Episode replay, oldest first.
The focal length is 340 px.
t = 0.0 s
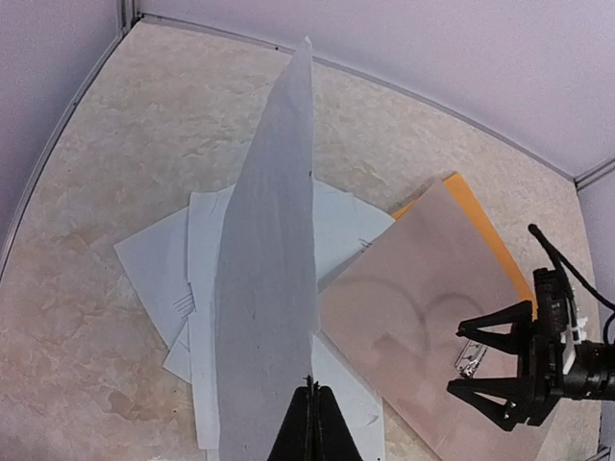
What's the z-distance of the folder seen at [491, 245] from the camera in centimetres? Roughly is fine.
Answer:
52
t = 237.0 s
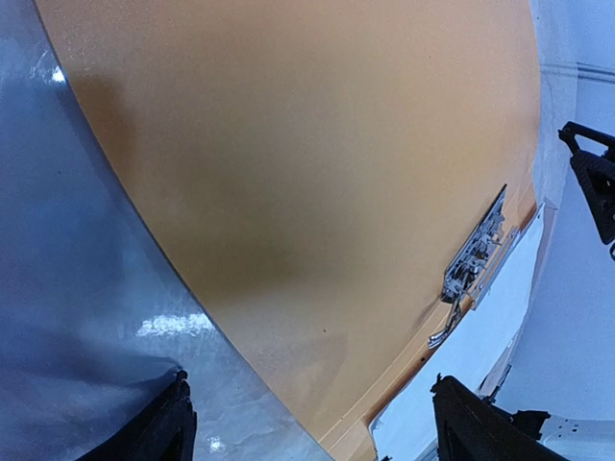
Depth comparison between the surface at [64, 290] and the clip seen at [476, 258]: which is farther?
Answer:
clip seen at [476, 258]
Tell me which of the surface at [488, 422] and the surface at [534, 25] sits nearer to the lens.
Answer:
surface at [488, 422]
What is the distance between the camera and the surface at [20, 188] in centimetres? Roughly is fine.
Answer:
6
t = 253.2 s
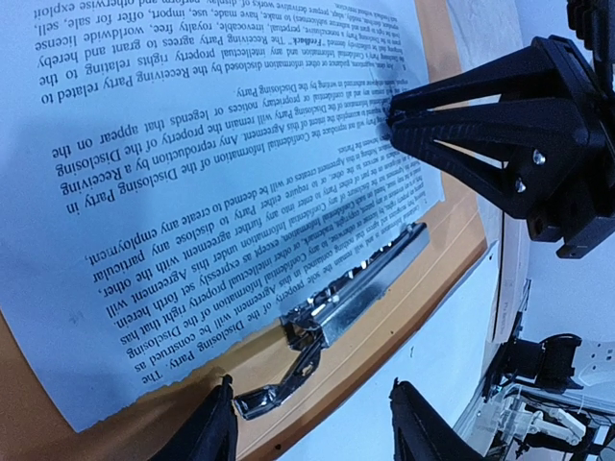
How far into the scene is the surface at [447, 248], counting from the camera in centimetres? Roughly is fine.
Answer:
21
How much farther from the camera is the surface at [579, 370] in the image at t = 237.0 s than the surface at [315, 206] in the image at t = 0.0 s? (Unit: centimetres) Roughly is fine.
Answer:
12
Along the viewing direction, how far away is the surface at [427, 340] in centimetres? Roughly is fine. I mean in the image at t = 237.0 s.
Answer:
21
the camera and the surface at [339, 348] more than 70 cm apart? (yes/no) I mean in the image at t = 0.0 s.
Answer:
No
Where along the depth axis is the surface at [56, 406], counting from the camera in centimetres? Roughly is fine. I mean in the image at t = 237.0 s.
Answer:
7
